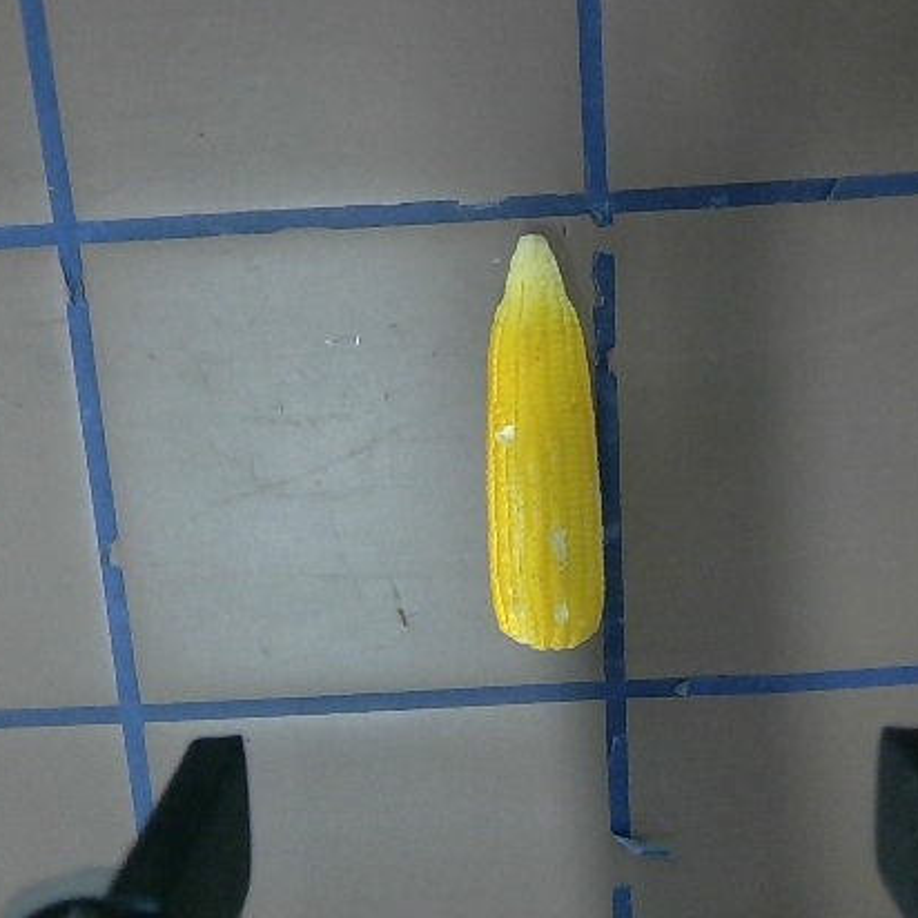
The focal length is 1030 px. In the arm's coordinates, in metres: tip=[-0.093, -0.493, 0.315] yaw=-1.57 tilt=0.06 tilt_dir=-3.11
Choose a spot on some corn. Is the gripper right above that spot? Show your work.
Corn: pixel (547, 453)
Where the gripper would land: (506, 412)
Offset right in the picture: about 0.016 m
Offset up in the picture: about -0.017 m
Picture right, in the arm's axes = (cos(yaw), sin(yaw)) = (cos(-1.57), sin(-1.57)) = (0.001, -1.000)
Picture up, in the arm's axes = (-sin(yaw), cos(yaw)) = (1.000, 0.001)
Move = offset right * picture right + offset up * picture up = 0.016 * (0.001, -1.000) + (-0.017) * (1.000, 0.001) = (-0.017, -0.016) m
Target = tip + move = (-0.093, -0.493) + (-0.017, -0.016) = (-0.110, -0.509) m
Length of the move = sqrt((-0.017)^2 + (-0.016)^2) = 0.023 m
Lined up (within 0.02 m)? 0.023 >= 0.02, so no
